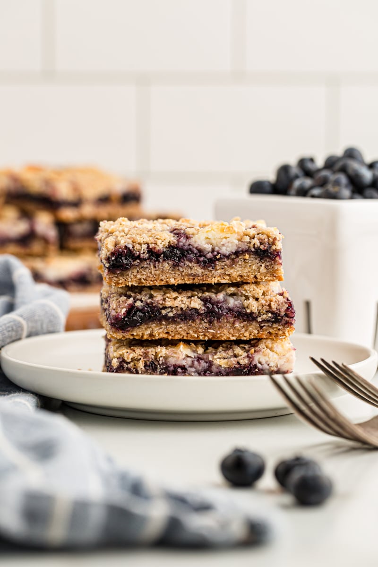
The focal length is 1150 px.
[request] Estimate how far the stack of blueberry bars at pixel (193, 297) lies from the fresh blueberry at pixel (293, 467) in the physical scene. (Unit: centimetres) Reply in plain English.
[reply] Between the fresh blueberry at pixel (293, 467) and the stack of blueberry bars at pixel (193, 297), the distance is 13.3 cm.
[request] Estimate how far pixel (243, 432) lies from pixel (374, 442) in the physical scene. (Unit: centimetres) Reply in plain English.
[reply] Between pixel (374, 442) and pixel (243, 432), the distance is 5.4 cm.
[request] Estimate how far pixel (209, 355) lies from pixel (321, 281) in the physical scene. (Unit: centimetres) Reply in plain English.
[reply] Between pixel (321, 281) and pixel (209, 355), the distance is 11.1 cm.
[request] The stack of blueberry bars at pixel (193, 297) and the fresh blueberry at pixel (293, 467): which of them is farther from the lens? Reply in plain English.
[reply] Given the stack of blueberry bars at pixel (193, 297) and the fresh blueberry at pixel (293, 467), the farther one from the lens is the stack of blueberry bars.
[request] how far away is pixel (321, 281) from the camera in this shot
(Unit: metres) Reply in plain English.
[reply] Pixel (321, 281) appears at a camera distance of 0.573 m.
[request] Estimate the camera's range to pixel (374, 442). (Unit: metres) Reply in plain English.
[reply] From the lens, pixel (374, 442) is about 0.412 m away.
